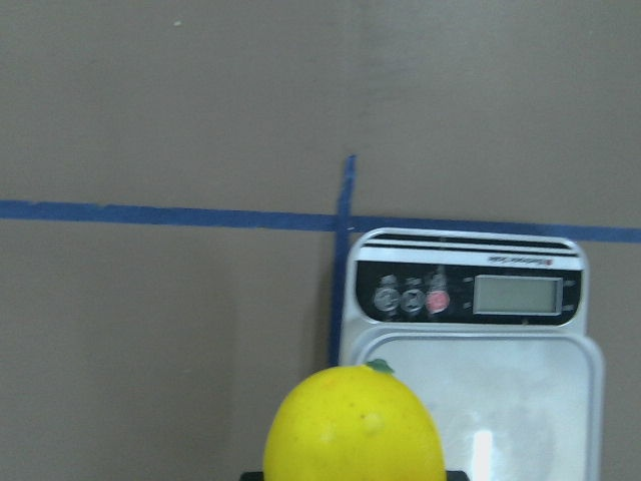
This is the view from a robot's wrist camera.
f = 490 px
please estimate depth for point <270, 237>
28cm
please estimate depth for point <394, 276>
27cm
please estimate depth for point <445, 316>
27cm
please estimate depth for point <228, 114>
27cm
